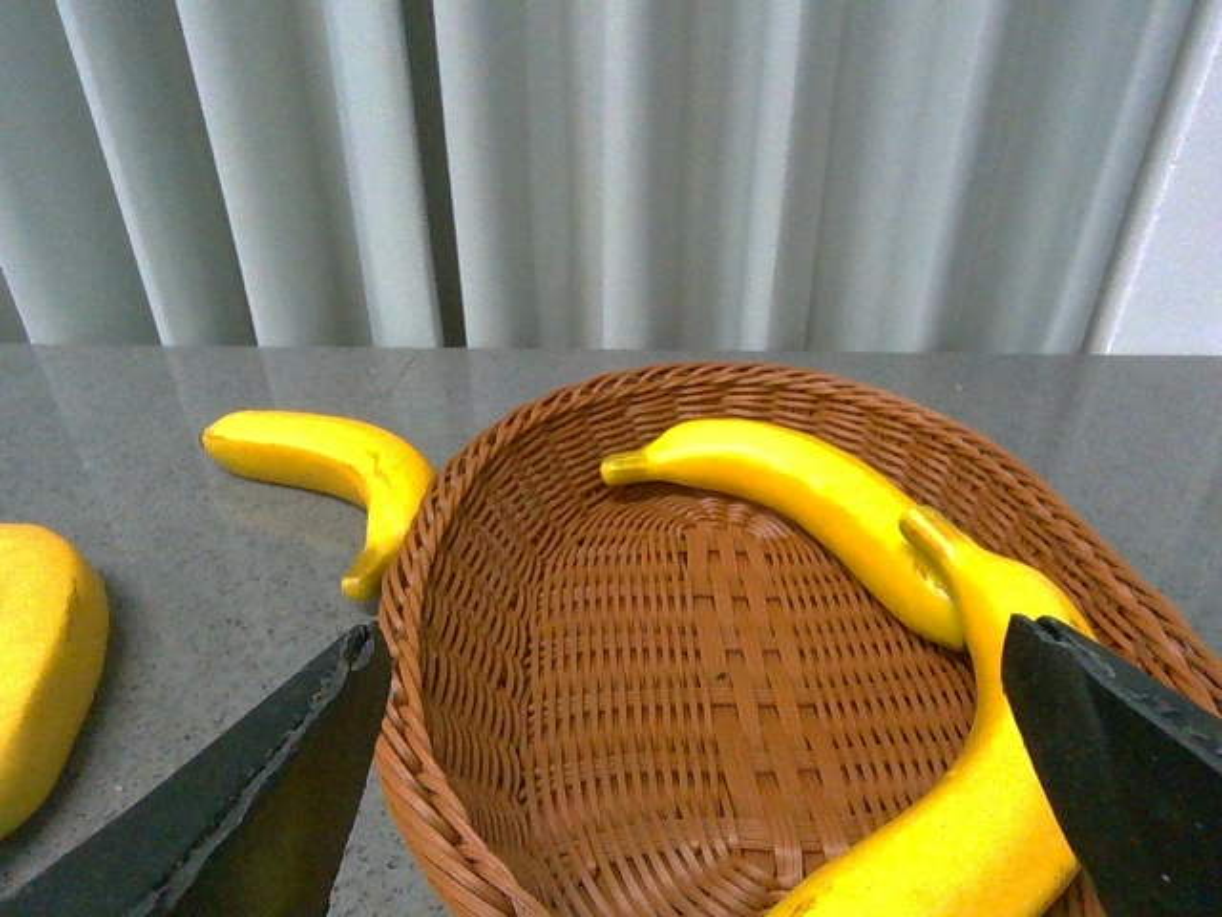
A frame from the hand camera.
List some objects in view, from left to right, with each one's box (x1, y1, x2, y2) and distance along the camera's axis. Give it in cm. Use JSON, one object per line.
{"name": "yellow banana", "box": [0, 523, 109, 839], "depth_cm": 28.4}
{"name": "white curtain", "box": [0, 0, 1216, 352], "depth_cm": 57.2}
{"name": "yellow banana", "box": [200, 411, 432, 600], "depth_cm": 38.5}
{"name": "brown wicker basket", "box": [376, 363, 1222, 917], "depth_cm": 28.5}
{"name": "yellow banana", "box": [601, 418, 964, 650], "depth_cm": 33.3}
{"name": "yellow banana", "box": [769, 506, 1090, 917], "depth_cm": 18.9}

